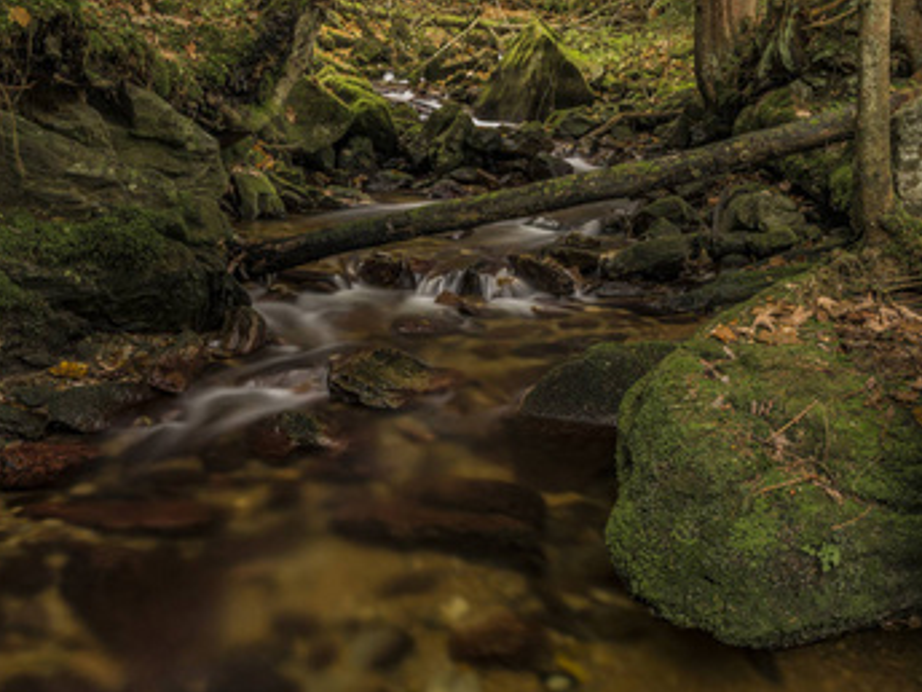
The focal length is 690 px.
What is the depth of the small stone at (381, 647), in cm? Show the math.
Edge pixels: (349, 647), (413, 647)
True size ≈ 29.9 cm
Size in the image = 413 - 349 = 64 px
Depth = focal length × true size / size in the image = 690 × 29.9 / 64 = 322.4 cm
